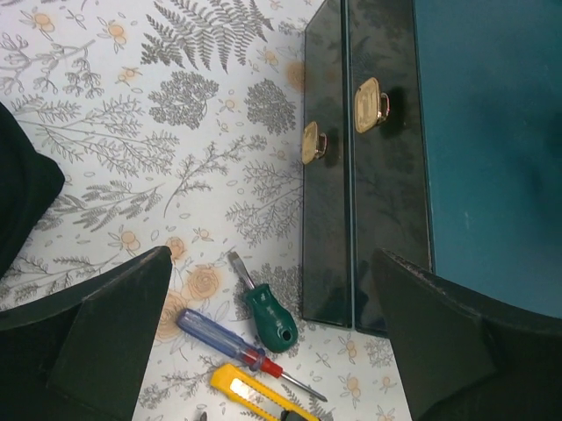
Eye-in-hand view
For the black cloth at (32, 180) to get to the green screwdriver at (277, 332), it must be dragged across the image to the right.
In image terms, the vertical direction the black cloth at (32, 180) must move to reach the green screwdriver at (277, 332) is down.
